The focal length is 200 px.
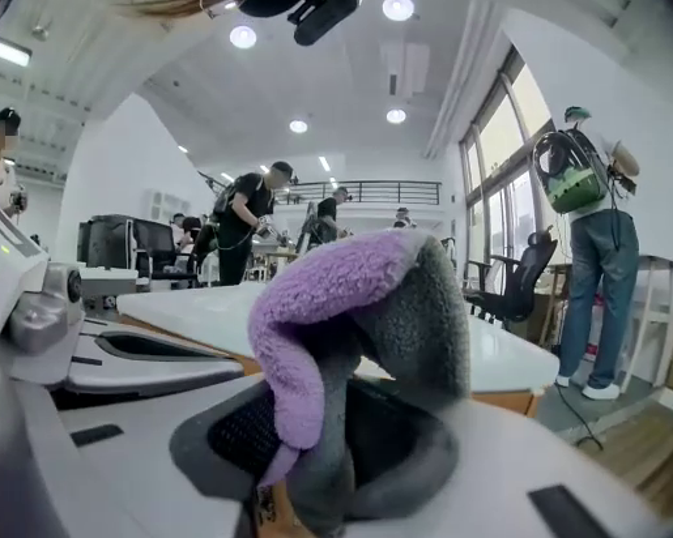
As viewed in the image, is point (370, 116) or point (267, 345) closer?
point (267, 345)

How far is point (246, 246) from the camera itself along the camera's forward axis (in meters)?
1.578

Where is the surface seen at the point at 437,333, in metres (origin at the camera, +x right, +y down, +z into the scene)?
(0.041, 0.026, 0.074)

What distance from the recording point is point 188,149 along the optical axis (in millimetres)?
4529

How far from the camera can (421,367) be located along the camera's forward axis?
82 mm

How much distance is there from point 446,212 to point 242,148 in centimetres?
613.8

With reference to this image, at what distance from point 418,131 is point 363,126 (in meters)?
1.495

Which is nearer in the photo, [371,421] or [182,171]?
[371,421]

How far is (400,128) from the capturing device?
4.686m

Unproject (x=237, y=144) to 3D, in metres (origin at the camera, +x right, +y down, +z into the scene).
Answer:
(-2.891, -3.796, 4.951)

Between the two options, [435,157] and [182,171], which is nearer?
[182,171]

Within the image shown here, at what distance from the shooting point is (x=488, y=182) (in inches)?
132.37

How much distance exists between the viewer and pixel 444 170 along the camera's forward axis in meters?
4.866

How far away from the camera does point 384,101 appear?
392.2 centimetres

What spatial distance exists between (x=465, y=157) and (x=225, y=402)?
6090 millimetres

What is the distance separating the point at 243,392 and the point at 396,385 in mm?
61

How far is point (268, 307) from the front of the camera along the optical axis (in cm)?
6.8

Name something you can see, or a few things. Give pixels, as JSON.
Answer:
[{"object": "white ceiling", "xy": [329, 80]}, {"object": "black office chair", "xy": [528, 281]}]
